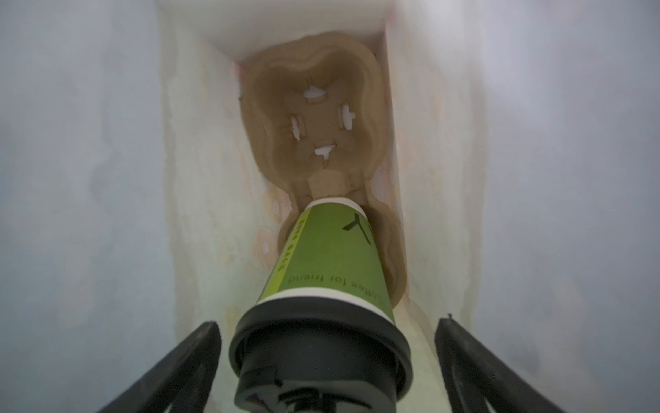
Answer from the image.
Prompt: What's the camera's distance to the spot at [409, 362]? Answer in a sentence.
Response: That's 3.7 inches.

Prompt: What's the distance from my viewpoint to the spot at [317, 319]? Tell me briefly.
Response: Maybe 3.3 inches.

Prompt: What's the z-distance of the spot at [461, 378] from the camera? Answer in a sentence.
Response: It's roughly 3.2 inches from the lens.

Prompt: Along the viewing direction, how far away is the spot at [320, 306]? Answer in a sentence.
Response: I'd estimate 3.5 inches.

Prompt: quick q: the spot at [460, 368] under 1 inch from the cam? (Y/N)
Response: N

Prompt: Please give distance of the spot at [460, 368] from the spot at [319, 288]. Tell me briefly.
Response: Roughly 2.2 inches in a straight line.

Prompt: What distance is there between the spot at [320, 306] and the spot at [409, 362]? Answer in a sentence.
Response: I'd say 1.7 inches.

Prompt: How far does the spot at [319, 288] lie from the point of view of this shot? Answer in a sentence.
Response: It's about 3.8 inches away.

